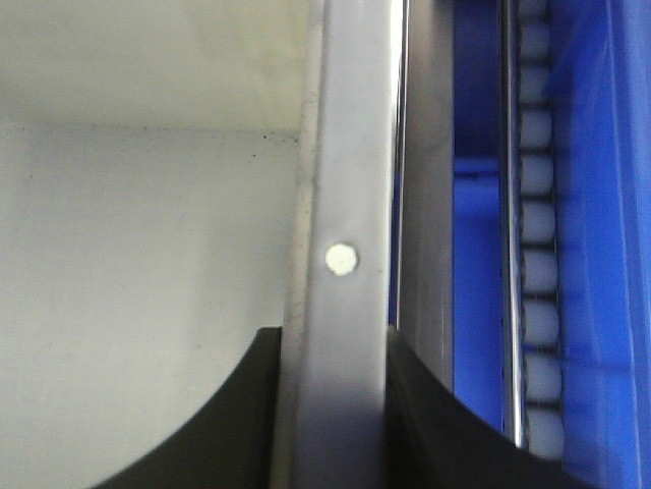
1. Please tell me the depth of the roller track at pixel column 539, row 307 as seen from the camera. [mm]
366 millimeters
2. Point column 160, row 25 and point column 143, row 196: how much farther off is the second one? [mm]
103 millimeters
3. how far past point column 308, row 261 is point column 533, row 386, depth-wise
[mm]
247 millimeters
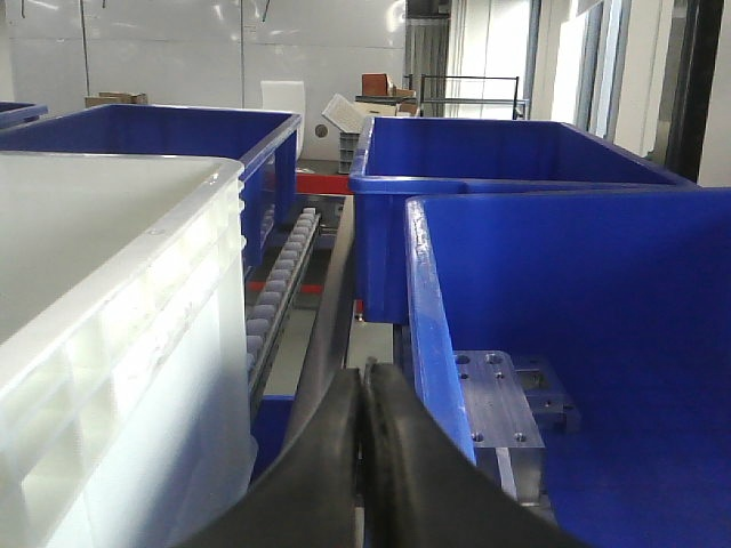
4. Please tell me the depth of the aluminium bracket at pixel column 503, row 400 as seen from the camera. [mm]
433 millimeters
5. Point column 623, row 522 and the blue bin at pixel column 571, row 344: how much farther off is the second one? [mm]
199 millimeters
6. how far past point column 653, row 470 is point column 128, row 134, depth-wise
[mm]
606 millimeters
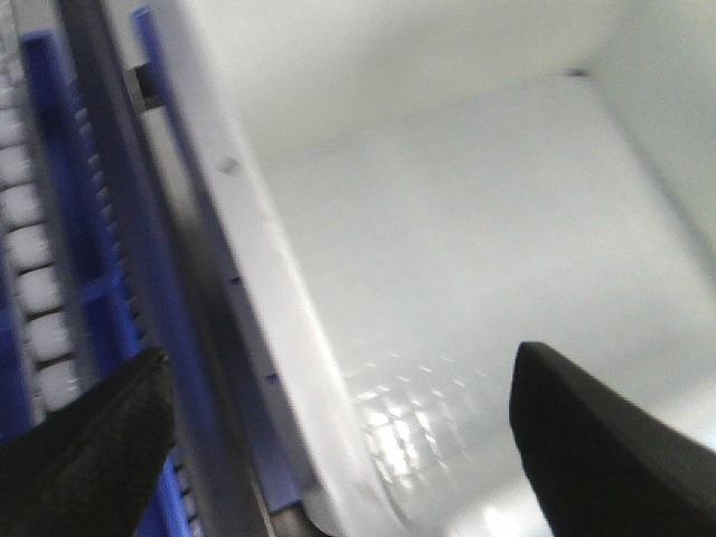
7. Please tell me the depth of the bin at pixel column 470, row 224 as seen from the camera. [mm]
437 millimeters
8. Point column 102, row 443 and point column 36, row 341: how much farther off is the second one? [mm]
277 millimeters
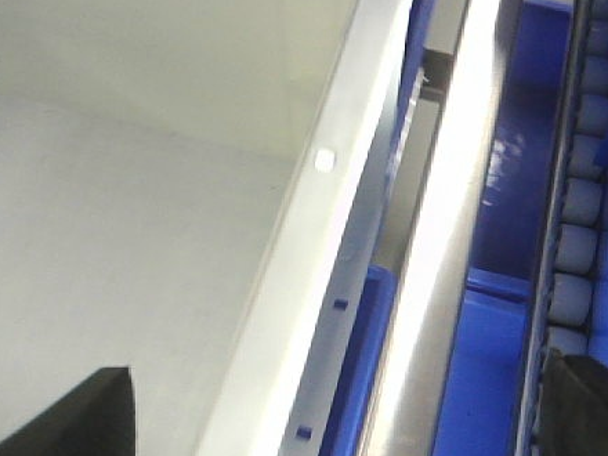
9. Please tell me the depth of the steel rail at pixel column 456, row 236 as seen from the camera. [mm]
415 millimeters
